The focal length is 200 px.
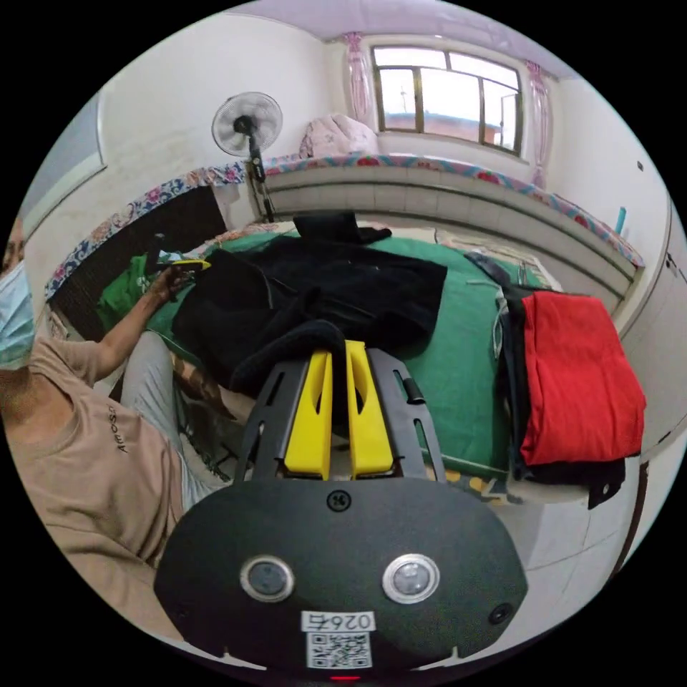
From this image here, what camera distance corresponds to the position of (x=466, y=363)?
0.41 metres

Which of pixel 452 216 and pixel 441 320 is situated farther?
pixel 452 216

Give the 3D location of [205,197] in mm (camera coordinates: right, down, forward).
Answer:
(-1099, -1157, 1066)

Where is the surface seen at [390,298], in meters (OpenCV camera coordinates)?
(0.117, -0.132, 0.519)

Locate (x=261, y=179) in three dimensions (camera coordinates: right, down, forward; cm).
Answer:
(-67.9, -133.3, 119.1)

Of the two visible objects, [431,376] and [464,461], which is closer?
[464,461]

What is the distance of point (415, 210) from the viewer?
1284mm

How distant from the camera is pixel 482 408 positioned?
1.113 feet

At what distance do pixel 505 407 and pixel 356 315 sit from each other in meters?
0.40

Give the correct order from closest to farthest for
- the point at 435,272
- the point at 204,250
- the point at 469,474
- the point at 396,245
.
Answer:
1. the point at 469,474
2. the point at 435,272
3. the point at 396,245
4. the point at 204,250

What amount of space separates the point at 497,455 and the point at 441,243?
847 millimetres

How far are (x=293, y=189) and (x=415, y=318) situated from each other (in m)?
1.80

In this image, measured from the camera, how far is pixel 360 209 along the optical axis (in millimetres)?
1437

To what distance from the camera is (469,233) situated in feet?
4.07

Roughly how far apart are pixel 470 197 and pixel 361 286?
51.94 inches

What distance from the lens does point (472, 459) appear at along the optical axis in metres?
0.28

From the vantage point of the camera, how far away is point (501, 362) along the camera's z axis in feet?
1.20

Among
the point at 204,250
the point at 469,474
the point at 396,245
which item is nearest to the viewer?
the point at 469,474

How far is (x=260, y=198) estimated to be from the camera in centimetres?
160.6

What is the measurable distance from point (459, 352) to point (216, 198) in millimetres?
2025

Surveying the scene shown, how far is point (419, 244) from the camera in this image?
0.75m

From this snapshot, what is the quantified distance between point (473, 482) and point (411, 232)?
40.12 inches

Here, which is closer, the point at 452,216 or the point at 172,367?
the point at 172,367
